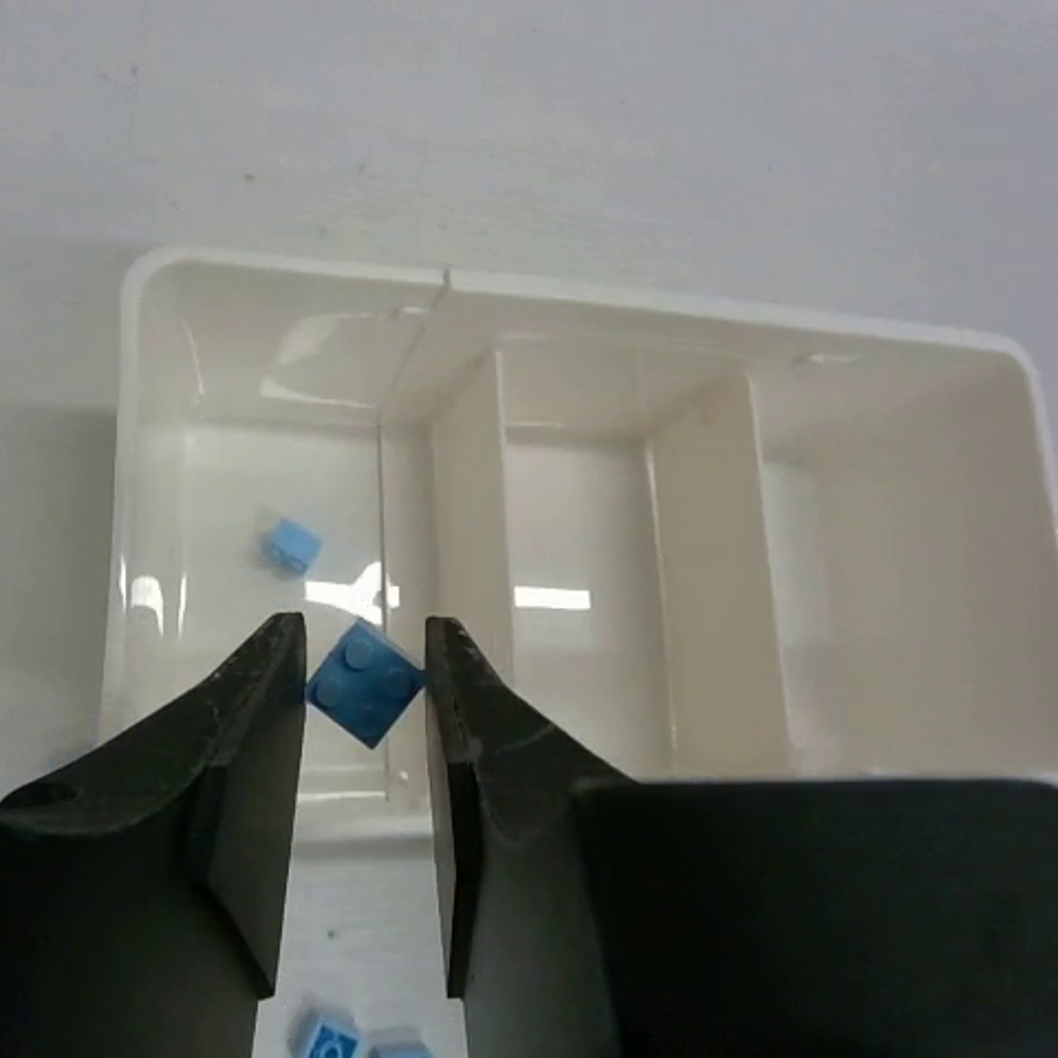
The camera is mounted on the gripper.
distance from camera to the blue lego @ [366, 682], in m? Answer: 0.15 m
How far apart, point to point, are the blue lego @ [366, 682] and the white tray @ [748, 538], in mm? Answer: 166 mm
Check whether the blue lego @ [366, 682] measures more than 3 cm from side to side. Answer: no
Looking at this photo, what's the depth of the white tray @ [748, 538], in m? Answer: 0.27 m
